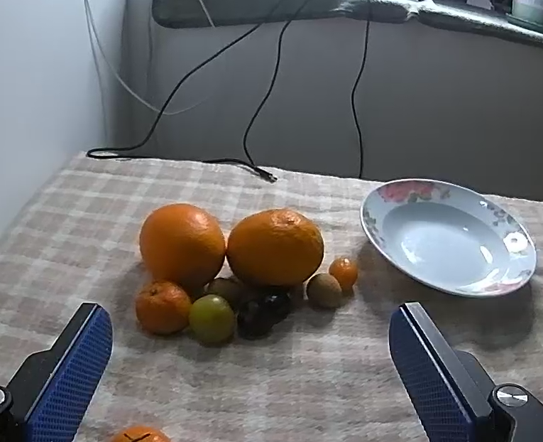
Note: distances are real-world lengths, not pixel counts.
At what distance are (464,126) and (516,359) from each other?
0.552 metres

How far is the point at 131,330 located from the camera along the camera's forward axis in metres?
0.293

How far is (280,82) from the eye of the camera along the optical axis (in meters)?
0.707

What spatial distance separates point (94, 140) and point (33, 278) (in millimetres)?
339

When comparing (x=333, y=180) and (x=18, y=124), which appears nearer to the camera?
(x=18, y=124)

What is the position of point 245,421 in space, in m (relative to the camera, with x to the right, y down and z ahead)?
(-0.015, 0.121, 0.244)

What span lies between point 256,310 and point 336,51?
0.513 metres

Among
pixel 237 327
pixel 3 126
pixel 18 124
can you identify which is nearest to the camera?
pixel 237 327

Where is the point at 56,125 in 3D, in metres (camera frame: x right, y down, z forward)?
(-0.261, -0.114, 0.475)

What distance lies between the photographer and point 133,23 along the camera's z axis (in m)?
0.653

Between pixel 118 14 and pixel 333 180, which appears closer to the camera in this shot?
pixel 333 180

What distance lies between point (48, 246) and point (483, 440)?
37.3cm

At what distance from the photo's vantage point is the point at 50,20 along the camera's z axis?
412mm

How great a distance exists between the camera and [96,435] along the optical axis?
0.220 metres

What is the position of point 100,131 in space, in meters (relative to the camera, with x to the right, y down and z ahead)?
(-0.261, -0.135, 0.618)

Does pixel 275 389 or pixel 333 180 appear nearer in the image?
pixel 275 389

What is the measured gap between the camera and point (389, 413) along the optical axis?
255mm

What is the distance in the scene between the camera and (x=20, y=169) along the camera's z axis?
1.320 feet

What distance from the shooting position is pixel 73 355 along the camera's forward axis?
0.088 meters

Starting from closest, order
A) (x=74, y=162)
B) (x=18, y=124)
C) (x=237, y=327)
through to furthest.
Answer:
1. (x=237, y=327)
2. (x=18, y=124)
3. (x=74, y=162)

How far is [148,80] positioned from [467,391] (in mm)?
736

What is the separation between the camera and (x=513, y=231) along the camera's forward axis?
0.394 metres

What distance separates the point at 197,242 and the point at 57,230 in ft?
0.520
